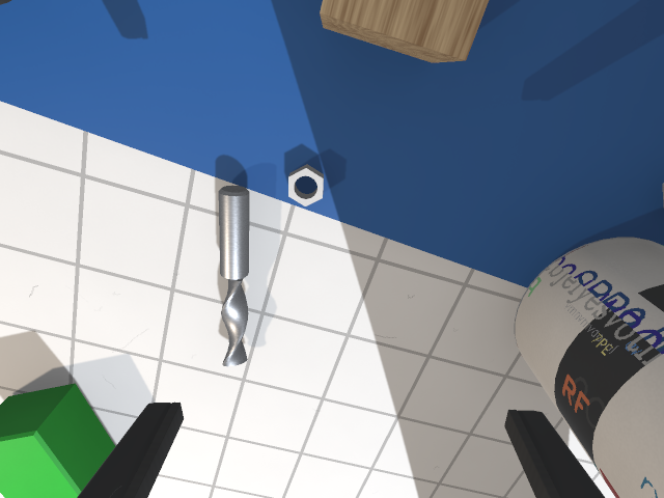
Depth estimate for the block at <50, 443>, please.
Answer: 17.7 centimetres
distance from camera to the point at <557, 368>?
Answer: 14.3 centimetres
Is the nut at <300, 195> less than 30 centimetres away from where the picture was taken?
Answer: Yep
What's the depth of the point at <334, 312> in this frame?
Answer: 18.2 centimetres
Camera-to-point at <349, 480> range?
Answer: 22.8 centimetres
